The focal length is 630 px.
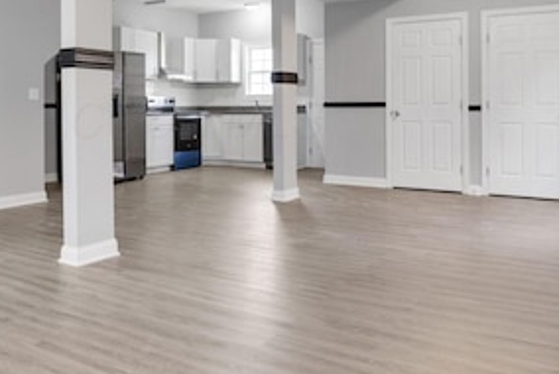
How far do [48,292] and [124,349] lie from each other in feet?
3.14

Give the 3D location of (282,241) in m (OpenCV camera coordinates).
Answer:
(0.00, 0.39, 4.75)

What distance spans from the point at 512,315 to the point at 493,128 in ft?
14.2

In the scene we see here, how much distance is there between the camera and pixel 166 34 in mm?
9756

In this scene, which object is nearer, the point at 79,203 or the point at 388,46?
the point at 79,203

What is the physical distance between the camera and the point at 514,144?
711cm

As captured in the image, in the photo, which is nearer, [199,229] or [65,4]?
[65,4]

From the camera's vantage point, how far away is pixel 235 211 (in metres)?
6.03

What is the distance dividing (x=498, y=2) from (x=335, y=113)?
7.28 ft

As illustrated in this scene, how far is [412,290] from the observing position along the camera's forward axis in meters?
3.60

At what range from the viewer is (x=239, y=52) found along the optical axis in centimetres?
1023

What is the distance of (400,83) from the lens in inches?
298

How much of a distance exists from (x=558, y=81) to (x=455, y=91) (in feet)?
3.29

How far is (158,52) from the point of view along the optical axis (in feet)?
30.4

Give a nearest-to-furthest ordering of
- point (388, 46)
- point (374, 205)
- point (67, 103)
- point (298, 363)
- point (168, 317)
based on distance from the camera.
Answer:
point (298, 363) < point (168, 317) < point (67, 103) < point (374, 205) < point (388, 46)

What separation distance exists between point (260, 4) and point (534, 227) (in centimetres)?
595

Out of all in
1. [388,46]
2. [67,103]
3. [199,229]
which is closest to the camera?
[67,103]

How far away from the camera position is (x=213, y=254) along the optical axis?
14.1 ft

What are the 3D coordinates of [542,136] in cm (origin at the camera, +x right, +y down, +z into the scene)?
(271, -56, 699)

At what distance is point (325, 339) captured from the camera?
9.31 feet

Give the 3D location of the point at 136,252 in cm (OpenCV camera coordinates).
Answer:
(-99, 45, 429)

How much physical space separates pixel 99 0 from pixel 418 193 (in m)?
4.53

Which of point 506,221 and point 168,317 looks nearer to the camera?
point 168,317
